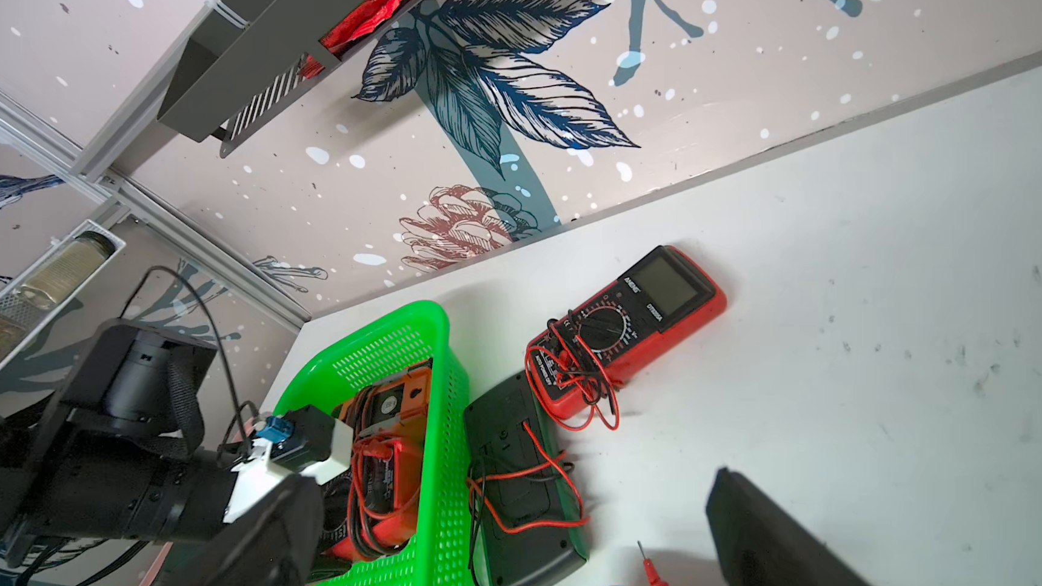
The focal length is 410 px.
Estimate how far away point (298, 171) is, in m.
0.65
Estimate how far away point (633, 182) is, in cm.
55.8
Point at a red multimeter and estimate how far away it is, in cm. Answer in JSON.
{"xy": [659, 302], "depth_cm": 38.1}
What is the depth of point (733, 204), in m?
0.45
